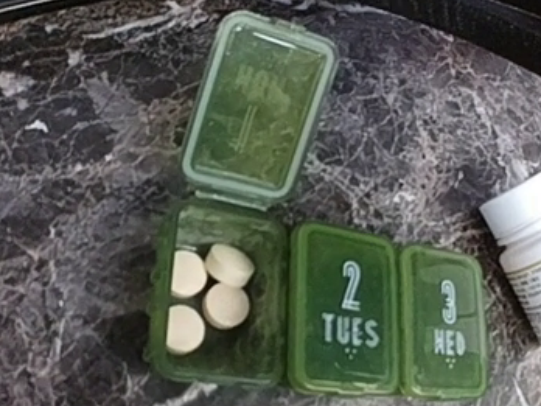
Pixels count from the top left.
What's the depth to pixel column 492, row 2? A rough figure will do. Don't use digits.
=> four inches
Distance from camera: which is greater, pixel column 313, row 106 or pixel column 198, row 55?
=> pixel column 198, row 55
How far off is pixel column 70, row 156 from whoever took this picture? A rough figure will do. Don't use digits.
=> five inches
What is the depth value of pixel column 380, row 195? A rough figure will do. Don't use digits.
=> seven inches
